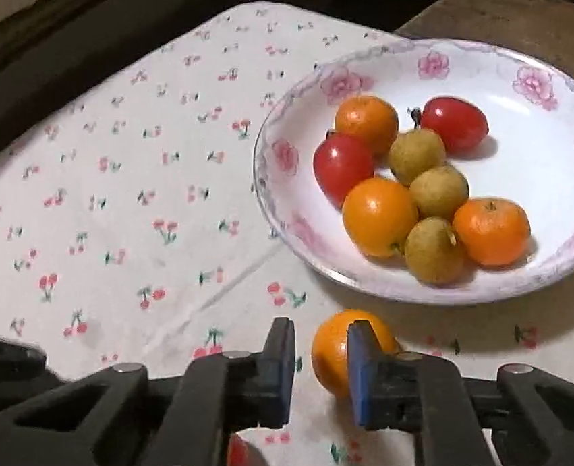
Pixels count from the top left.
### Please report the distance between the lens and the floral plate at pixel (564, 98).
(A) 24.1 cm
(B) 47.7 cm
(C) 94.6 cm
A

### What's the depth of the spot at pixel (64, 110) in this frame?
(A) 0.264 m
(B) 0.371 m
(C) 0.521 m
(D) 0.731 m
B

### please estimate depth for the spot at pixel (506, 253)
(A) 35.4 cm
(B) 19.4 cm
B

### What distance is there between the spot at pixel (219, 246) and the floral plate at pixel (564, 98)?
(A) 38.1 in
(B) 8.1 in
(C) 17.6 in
B

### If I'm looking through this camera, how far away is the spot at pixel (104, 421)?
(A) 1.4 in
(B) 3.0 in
B

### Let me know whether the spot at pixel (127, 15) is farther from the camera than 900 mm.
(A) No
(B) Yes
A

